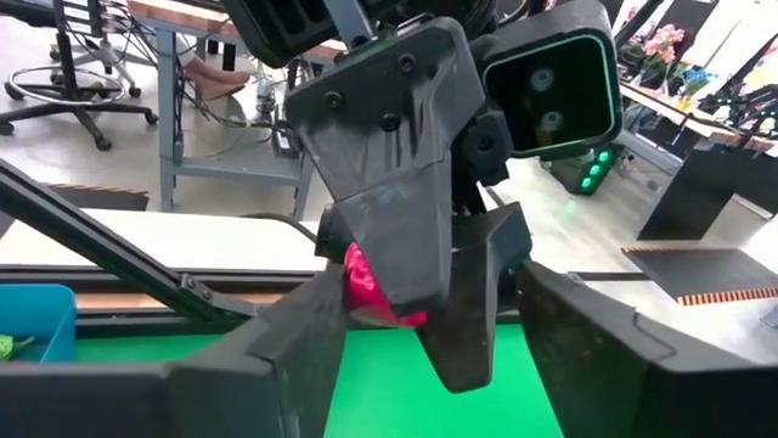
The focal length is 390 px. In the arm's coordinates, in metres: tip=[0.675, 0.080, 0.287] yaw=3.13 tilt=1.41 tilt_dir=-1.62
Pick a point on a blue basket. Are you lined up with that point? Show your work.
Blue basket: at (37, 304)
Where the gripper would land if it went straight down: (427, 284)
Gap right in the image ≈ -0.243 m
Gap up in the image ≈ 0.143 m (as if seen from straight overhead; perspective puts the point's pixel below the landing spot)
Image right, in the arm's axes = (cos(yaw), sin(yaw)) = (cos(3.13), sin(3.13)) = (-1.000, 0.012)
Image up, in the arm's axes = (-sin(yaw), cos(yaw)) = (-0.012, -1.000)
Move = gap right × image right + gap up × image up = -0.243 × (-1.000, 0.012) + 0.143 × (-0.012, -1.000) = (0.241, -0.146) m
New position = tip + move = (0.675, 0.080) + (0.241, -0.146) = (0.916, -0.066) m
Distance to move = √(0.241² + (-0.146)²) = 0.282 m
Lined up (within 0.02 m)? 0.282 ≥ 0.02, so no
